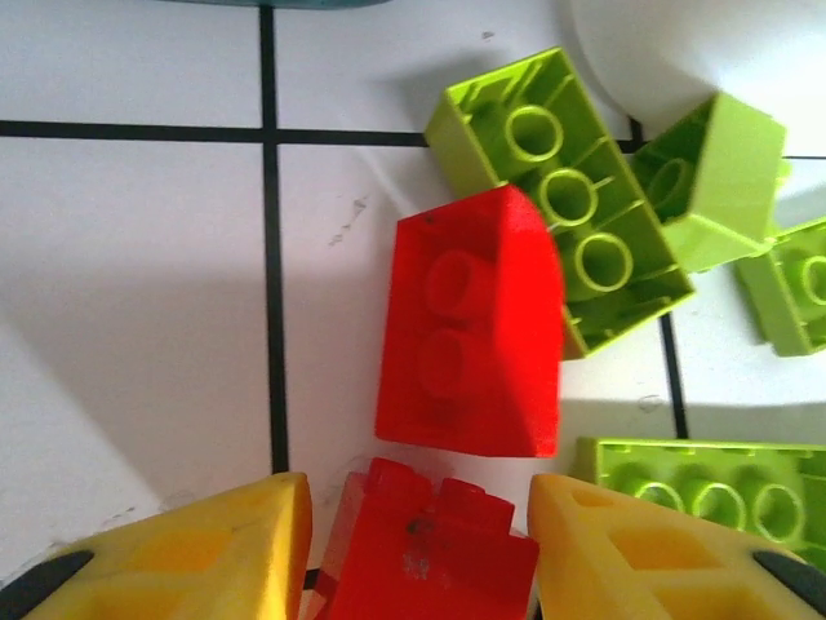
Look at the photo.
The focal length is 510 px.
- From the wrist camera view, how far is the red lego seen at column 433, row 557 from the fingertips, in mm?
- ~11mm
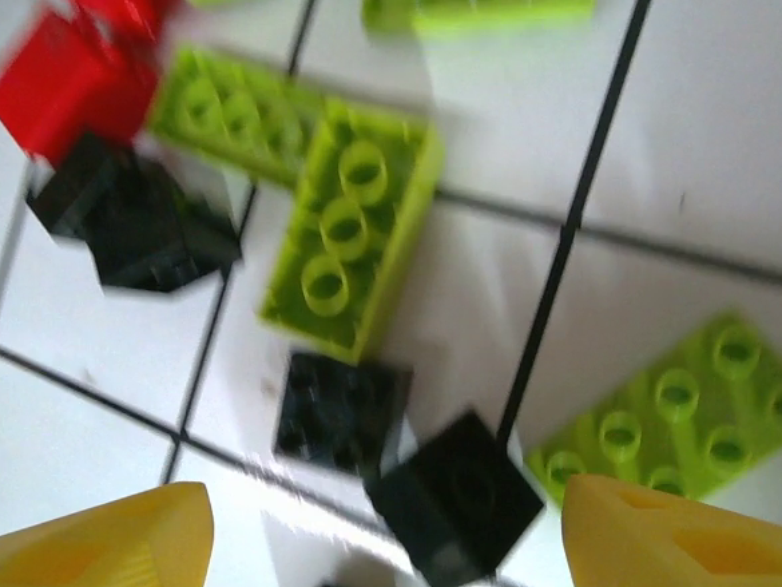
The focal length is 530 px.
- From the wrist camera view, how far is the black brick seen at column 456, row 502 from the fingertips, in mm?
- ~35mm
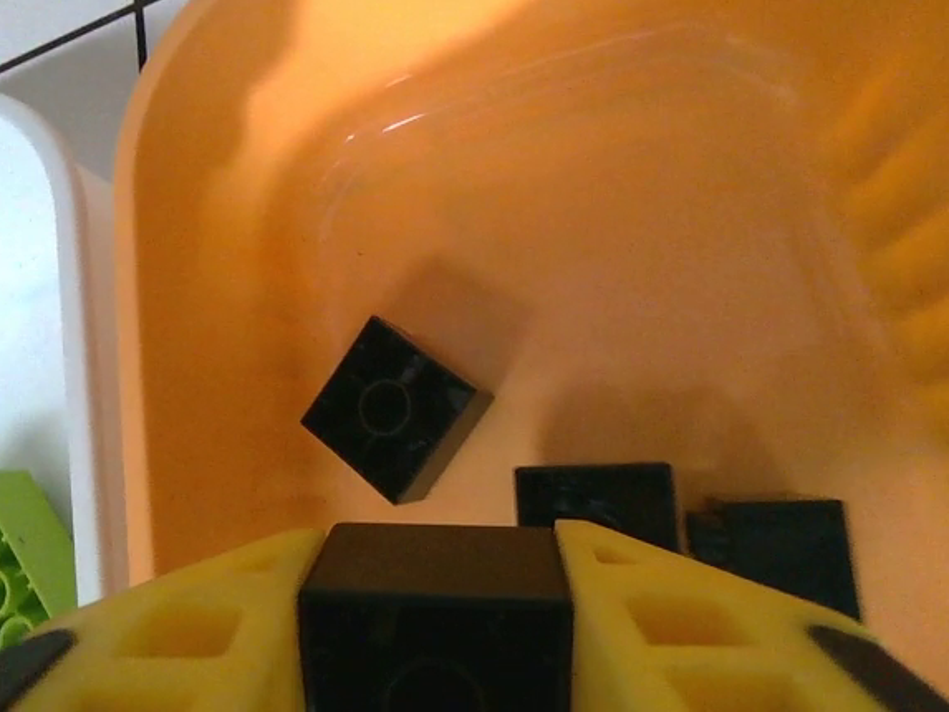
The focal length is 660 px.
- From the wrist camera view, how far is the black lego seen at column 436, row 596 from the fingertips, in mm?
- ~24mm
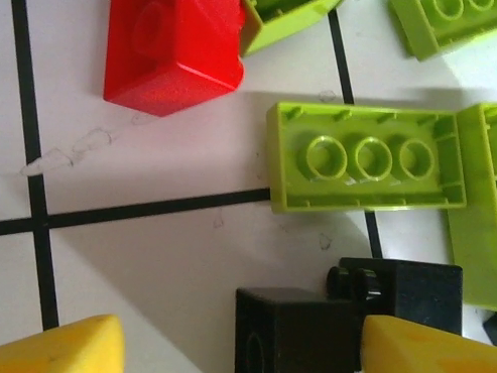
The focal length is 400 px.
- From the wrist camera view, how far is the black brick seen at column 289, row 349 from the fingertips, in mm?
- ~13mm
